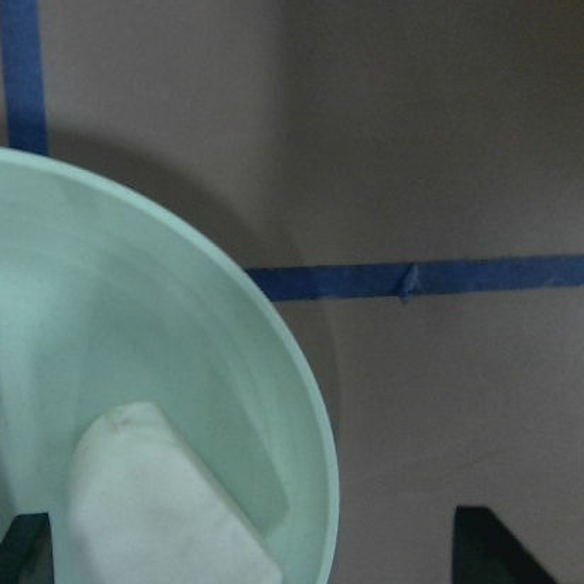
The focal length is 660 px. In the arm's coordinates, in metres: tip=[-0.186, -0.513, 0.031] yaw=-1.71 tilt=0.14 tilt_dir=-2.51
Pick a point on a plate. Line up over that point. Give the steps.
Plate: at (4, 272)
Spot straight below the gripper: (243, 514)
Gap right in the image ≈ -0.058 m
Gap up in the image ≈ 0.061 m
Image right, in the arm's axes = (cos(yaw), sin(yaw)) = (cos(-1.71), sin(-1.71)) = (-0.139, -0.990)
Image up, in the arm's axes = (-sin(yaw), cos(yaw)) = (0.990, -0.139)
Move = gap right × image right + gap up × image up = -0.058 × (-0.139, -0.990) + 0.061 × (0.990, -0.139) = (0.068, 0.049) m
New position = tip + move = (-0.186, -0.513) + (0.068, 0.049) = (-0.118, -0.464) m
Distance to move = √(0.068² + 0.049²) = 0.084 m
Already lined up (within 0.02 m)? 0.084 ≥ 0.02, so no
